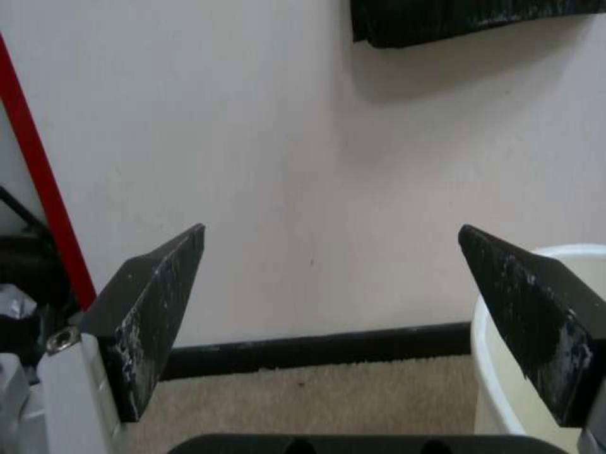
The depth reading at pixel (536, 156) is 0.426 meters.
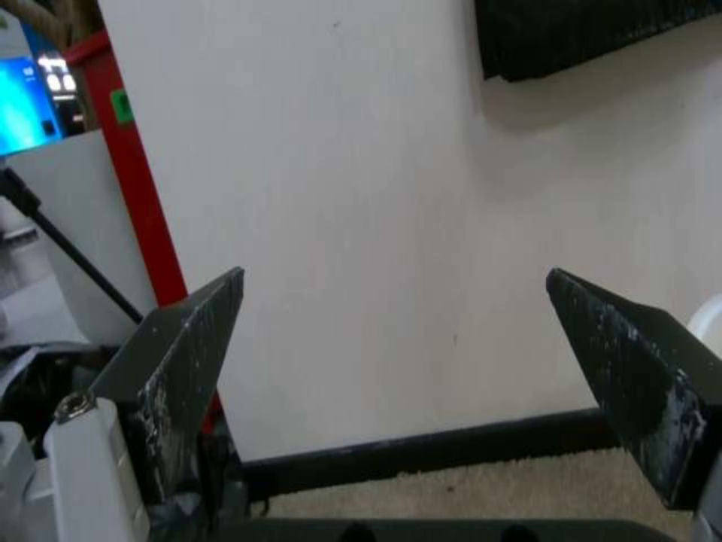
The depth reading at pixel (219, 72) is 0.424 meters.
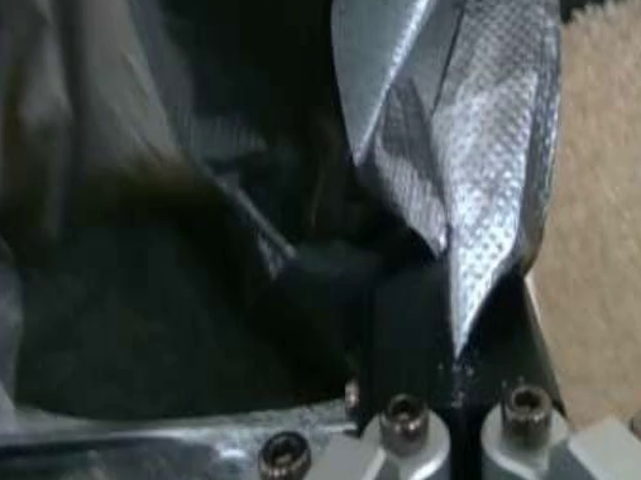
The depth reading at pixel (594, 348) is 0.436 meters.
